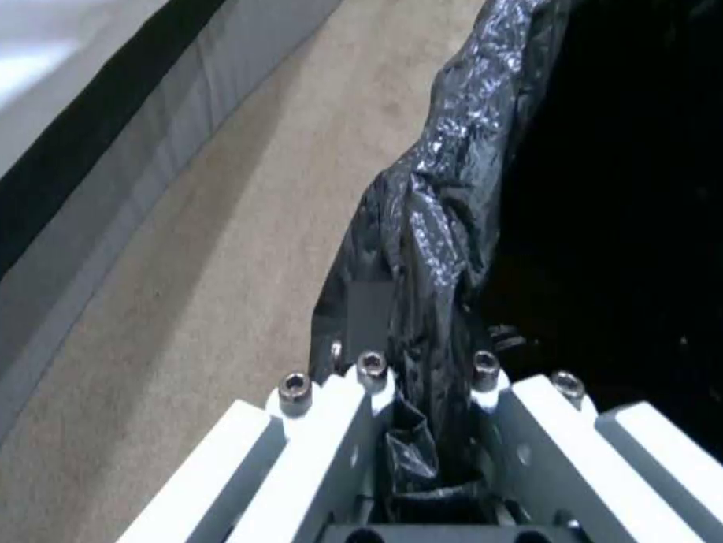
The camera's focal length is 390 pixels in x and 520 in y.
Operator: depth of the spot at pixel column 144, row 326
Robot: The spot at pixel column 144, row 326 sits about 21.5 in away.
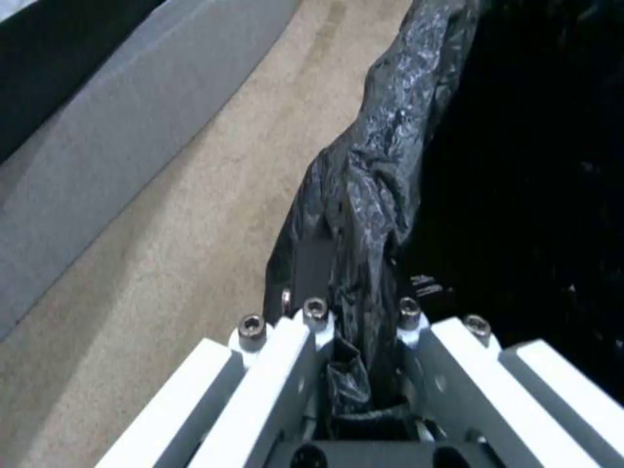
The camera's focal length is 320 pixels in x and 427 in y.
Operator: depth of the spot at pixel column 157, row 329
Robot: The spot at pixel column 157, row 329 sits about 18.0 in away.
